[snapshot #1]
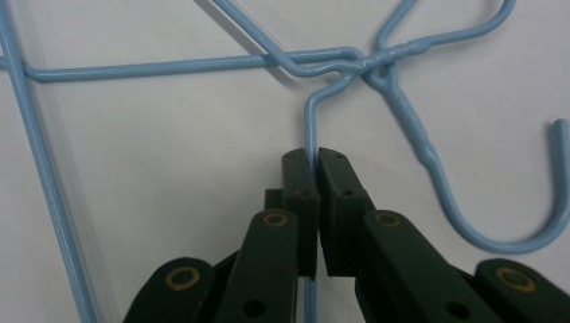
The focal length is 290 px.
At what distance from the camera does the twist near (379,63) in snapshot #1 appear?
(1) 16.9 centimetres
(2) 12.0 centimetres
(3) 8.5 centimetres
(2) 12.0 centimetres
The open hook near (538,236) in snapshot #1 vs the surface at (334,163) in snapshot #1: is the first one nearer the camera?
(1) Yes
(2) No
(2) No
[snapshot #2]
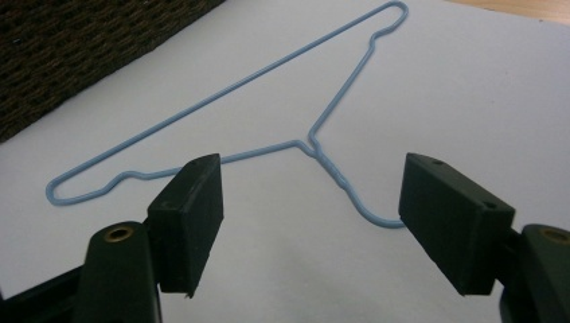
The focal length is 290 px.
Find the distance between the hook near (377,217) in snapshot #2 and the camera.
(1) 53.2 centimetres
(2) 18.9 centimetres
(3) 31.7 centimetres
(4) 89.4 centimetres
(2) 18.9 centimetres
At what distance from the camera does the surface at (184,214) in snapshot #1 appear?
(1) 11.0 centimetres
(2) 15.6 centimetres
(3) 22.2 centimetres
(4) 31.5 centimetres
(1) 11.0 centimetres
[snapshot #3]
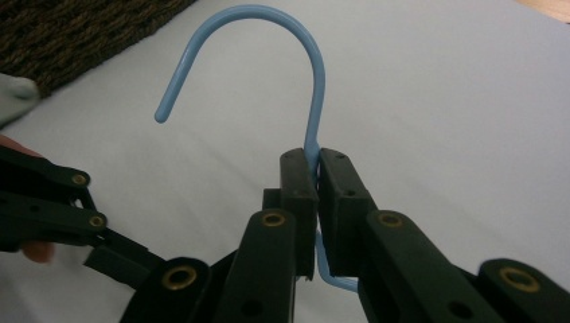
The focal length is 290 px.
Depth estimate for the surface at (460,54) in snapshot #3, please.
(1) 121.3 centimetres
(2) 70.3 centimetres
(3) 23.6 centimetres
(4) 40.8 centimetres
(3) 23.6 centimetres
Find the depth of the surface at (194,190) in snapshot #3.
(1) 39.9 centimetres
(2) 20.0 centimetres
(2) 20.0 centimetres
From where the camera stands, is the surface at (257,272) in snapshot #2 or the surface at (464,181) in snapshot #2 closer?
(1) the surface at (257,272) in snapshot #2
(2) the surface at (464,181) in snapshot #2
(2) the surface at (464,181) in snapshot #2
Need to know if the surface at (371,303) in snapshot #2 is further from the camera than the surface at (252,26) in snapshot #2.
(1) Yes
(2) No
(2) No
